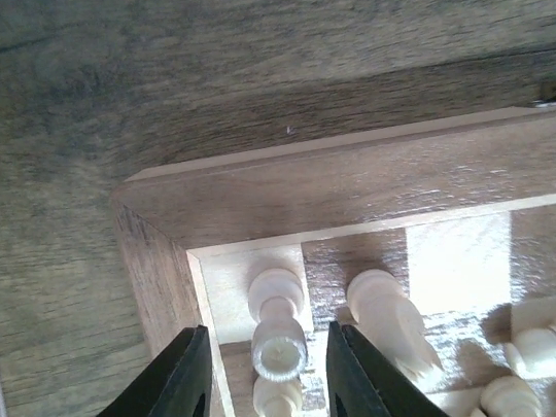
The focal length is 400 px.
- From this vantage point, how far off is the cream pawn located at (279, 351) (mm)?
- approximately 92 millimeters
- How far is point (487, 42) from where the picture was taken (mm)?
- approximately 128 millimeters
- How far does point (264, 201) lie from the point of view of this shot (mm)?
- approximately 116 millimeters
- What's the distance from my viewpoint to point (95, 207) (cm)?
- approximately 14.1 centimeters
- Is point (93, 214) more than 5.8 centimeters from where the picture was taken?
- yes
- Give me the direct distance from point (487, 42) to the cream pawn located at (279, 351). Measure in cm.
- approximately 11.3 centimeters
